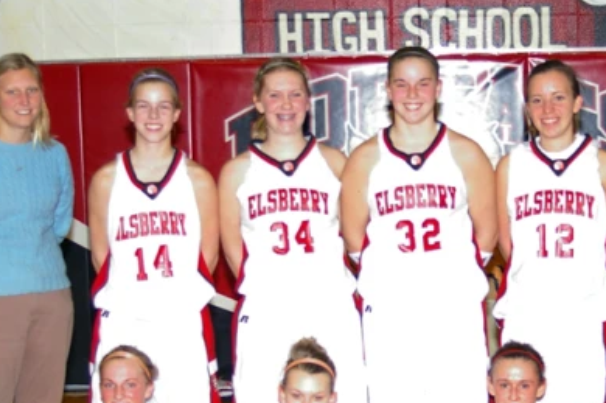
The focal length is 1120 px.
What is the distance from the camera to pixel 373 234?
3.88m

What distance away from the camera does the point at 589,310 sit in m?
3.76

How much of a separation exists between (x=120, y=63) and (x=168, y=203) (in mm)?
3072

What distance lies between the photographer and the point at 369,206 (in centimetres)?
391

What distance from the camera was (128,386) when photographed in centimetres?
355

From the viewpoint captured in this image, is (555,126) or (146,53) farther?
(146,53)

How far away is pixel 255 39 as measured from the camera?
282 inches

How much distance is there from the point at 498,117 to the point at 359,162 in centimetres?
289

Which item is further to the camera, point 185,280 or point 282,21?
point 282,21

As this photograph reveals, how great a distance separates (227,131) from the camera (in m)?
6.75

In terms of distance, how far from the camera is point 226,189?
13.0 feet

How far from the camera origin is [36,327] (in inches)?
157

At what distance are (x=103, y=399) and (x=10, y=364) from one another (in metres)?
0.52

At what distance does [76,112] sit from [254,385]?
11.1 feet

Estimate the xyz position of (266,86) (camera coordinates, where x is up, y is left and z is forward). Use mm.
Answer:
(393, 123, 3909)

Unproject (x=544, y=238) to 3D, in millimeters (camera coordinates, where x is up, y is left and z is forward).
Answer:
(-127, -829, 3814)

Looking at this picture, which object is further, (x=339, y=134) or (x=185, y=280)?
(x=339, y=134)

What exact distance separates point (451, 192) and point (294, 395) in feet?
2.94

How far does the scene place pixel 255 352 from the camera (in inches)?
151

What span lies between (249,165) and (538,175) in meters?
1.00

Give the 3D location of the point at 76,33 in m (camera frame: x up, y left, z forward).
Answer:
(1.04, 1.41, 7.24)
